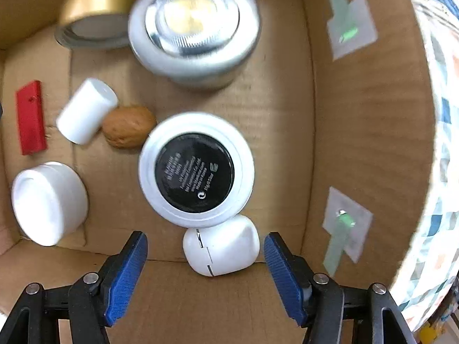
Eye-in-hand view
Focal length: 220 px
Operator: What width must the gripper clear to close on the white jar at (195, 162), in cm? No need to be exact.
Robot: Around 7 centimeters
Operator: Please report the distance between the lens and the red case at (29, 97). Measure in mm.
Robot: Around 152 millimeters
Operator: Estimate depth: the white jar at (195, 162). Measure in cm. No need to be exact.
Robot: Around 13 centimeters
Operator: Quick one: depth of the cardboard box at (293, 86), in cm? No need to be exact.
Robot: Around 14 centimeters
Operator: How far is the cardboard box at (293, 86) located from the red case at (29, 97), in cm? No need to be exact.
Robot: Around 25 centimeters
